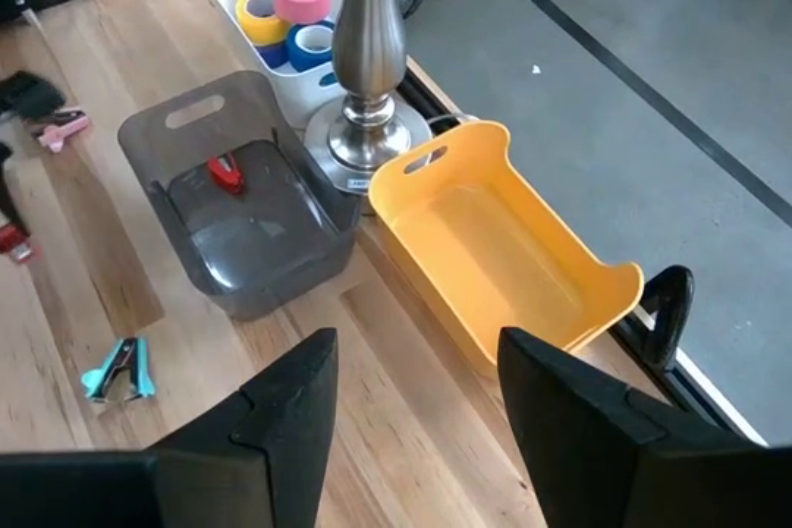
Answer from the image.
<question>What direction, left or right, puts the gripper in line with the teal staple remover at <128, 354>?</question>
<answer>left</answer>
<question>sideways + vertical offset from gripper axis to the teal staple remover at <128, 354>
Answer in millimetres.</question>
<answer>left: 217 / down: 148</answer>
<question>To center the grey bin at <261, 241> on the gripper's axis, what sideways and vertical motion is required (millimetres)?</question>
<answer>left: 123 / down: 81</answer>
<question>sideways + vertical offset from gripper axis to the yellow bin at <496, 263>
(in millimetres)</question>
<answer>right: 96 / down: 98</answer>
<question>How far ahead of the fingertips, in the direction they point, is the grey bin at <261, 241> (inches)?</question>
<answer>13.0</answer>
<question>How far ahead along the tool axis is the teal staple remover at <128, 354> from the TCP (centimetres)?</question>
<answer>23.7</answer>
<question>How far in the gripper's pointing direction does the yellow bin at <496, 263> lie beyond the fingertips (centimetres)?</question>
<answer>31.7</answer>
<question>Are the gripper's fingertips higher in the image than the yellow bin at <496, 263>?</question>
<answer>no</answer>
